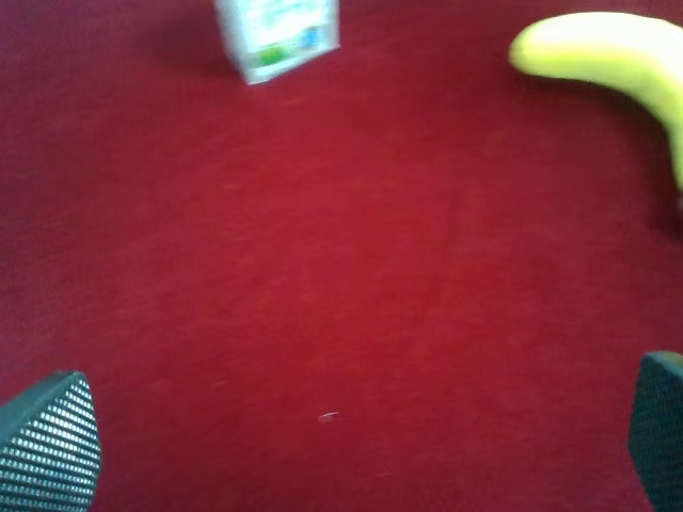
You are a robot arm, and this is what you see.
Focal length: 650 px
Find the distance between the carton at <278, 32> and the camera. I need it in inches. Leave out the unit. 17.7
Estimate depth: the spot at <585, 369>. I need it in inches. Leave out the unit. 14.6
dist the spot at <134, 131> to the carton at <278, 32> in inches? Leave out the unit. 4.7
Which object, the spot at <134, 131> or the spot at <224, 426>, has more distance to the camera? spot at <134, 131>
I'm checking: the spot at <321, 450> further than 20 in from the camera? (Y/N) N
